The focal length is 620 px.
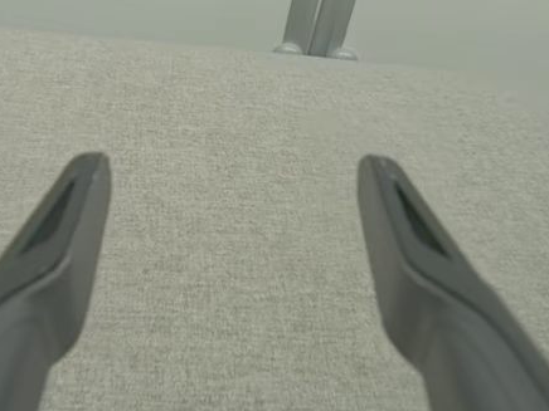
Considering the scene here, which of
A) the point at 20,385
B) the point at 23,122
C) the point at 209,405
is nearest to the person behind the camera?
the point at 20,385

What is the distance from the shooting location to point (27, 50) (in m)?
0.35

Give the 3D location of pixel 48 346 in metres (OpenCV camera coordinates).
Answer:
(-0.029, 0.018, 0.079)

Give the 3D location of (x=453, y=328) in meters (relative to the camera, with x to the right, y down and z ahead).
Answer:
(0.021, 0.014, 0.077)

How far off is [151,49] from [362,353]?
0.823ft

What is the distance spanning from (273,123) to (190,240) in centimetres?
10.5

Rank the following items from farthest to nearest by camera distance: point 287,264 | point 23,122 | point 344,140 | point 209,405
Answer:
point 344,140 → point 23,122 → point 287,264 → point 209,405

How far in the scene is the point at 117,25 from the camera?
2.216 ft

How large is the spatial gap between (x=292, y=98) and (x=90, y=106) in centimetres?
11.7

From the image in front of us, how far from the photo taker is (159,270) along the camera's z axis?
0.757ft

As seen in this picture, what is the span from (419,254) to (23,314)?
5.1cm

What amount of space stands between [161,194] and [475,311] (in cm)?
20.1

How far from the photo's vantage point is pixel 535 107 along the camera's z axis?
16.14 inches

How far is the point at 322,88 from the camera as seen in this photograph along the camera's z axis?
1.233ft

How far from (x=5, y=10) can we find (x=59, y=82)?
398 mm

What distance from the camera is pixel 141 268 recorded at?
230mm

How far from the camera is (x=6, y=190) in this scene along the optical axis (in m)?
0.25

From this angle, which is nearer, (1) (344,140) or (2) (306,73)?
(1) (344,140)

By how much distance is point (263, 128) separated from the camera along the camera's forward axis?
12.60 inches

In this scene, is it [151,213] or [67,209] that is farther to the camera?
[151,213]

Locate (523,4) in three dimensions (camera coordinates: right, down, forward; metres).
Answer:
(0.296, -0.241, 0.736)

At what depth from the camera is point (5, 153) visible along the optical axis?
0.864 ft

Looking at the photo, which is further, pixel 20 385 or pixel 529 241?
pixel 529 241
